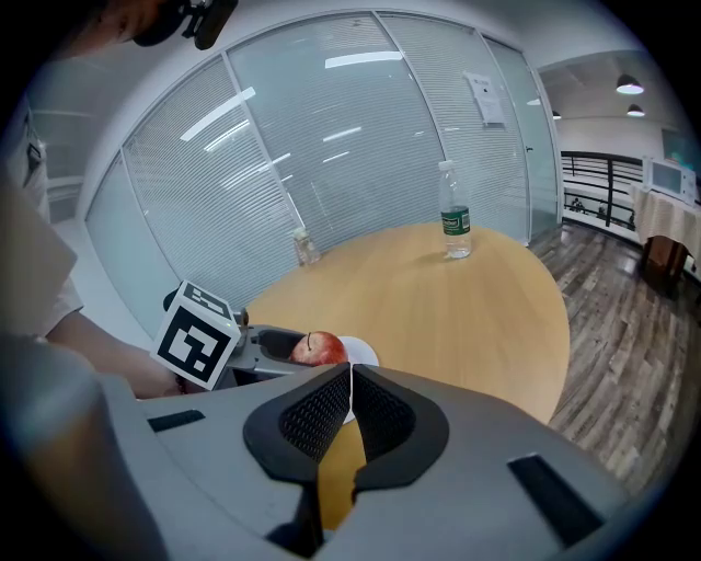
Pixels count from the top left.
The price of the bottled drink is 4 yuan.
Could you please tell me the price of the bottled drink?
It is 4 yuan.
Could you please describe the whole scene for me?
A gripper with dark fingertips reaches over a light wooden table, where a red apple, a white plate and a clear bottle with a green label can be seen. Beside the apple is another gripper-like device with a black-and-white marker cube, and a person's arm is visible at the left. Behind the table are glass partitions with blinds, and a wood-look floor stretches away to the right.
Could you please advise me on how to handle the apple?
Please grip it gently around its sides so that it does not bruise.
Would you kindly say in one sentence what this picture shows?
It shows a fisheye view from a gripper over a wooden table in an indoor space with glass partitions.
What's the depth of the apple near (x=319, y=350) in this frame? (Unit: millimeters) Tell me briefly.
About 196 millimeters from the camera.
